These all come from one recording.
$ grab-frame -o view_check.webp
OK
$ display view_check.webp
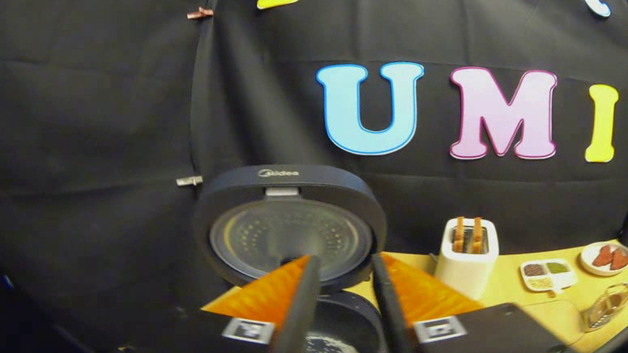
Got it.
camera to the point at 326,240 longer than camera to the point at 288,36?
no
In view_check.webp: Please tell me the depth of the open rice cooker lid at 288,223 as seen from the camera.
29.9 cm
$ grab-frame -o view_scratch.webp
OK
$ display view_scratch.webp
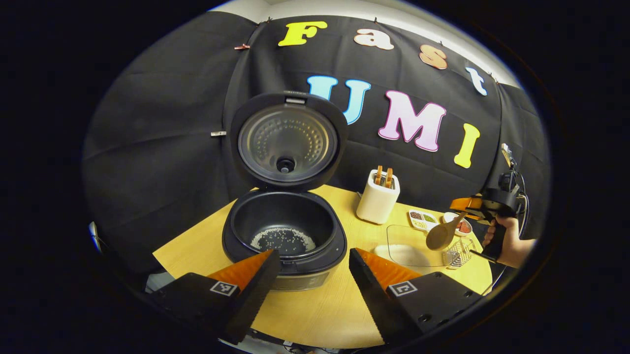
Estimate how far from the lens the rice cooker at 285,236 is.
36.7 cm
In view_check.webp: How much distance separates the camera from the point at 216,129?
92.8 cm
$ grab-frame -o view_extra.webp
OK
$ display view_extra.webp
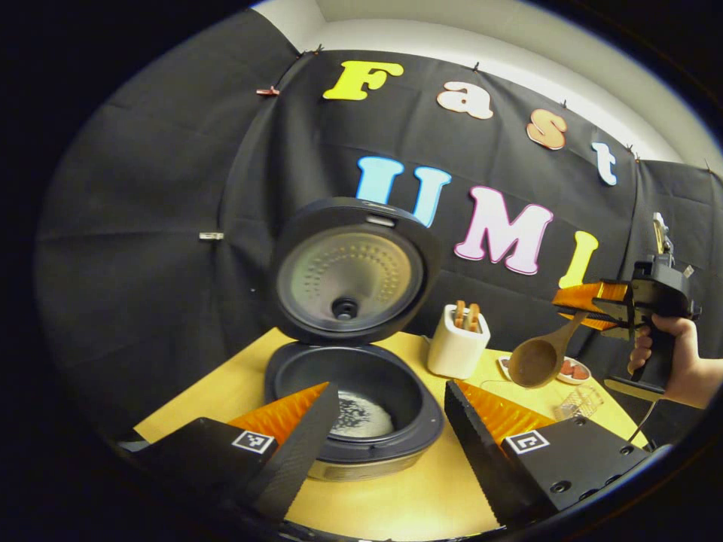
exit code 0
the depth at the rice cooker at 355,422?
31.0 cm
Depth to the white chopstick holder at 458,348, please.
52.1 cm
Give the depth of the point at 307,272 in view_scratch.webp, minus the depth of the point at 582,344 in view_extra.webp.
-55.0 cm
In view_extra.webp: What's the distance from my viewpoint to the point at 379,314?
37.4 cm
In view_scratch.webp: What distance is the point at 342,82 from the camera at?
65.5 cm
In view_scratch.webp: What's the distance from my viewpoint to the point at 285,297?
23.9 cm
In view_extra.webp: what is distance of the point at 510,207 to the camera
71.9 cm
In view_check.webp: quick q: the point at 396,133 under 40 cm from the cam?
no
